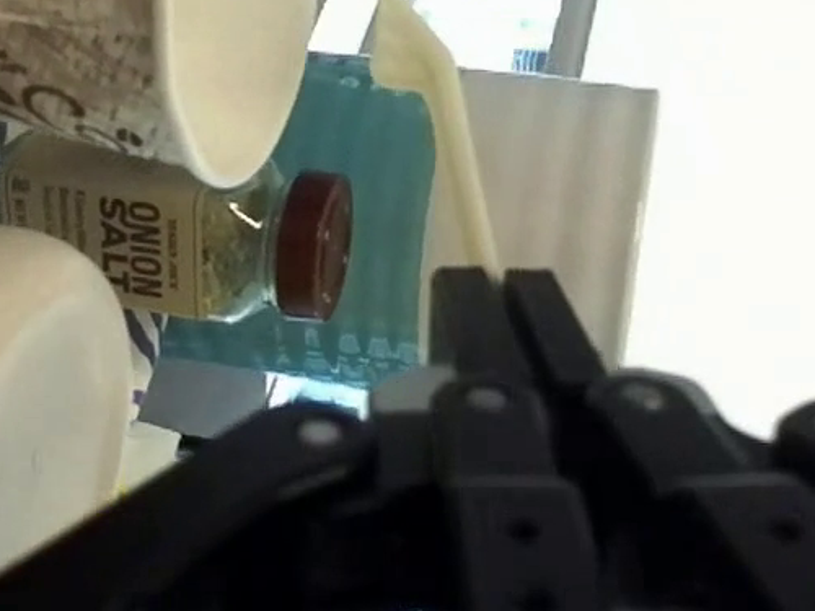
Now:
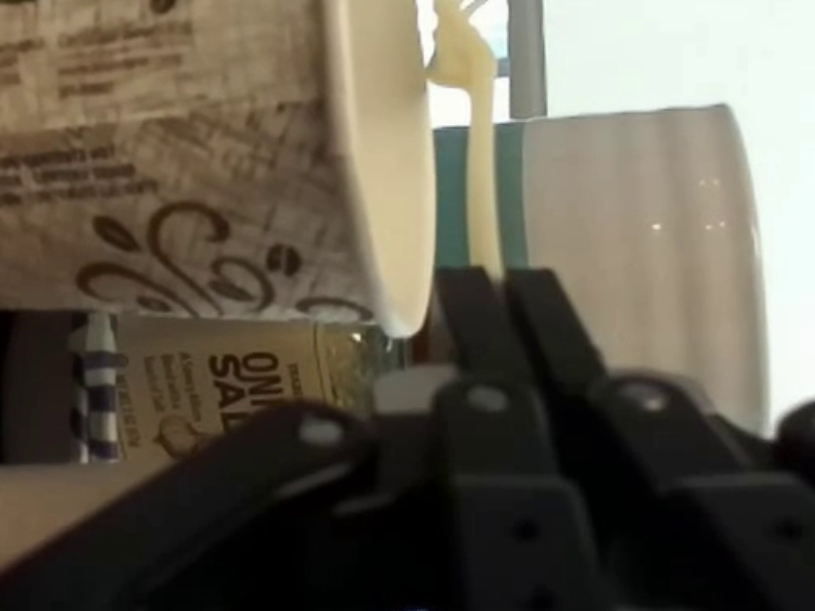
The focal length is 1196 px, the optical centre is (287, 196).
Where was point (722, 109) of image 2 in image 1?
[652, 94]
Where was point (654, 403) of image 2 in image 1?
on the gripper
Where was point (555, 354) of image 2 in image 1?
on the gripper
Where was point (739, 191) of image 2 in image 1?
[636, 165]
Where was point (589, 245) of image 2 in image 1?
[488, 186]
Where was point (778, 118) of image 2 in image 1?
[797, 161]
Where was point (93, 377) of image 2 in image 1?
out of view
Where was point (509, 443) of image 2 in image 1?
on the gripper
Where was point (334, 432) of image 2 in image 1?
on the gripper
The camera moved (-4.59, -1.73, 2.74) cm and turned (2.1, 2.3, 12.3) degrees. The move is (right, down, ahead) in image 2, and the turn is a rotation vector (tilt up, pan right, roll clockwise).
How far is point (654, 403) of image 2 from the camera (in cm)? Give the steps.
In image 1: it moves with the camera, so can't triangulate
Estimated depth ≈ 12.7 cm
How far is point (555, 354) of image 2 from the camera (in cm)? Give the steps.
In image 1: it moves with the camera, so can't triangulate
Estimated depth ≈ 14.0 cm
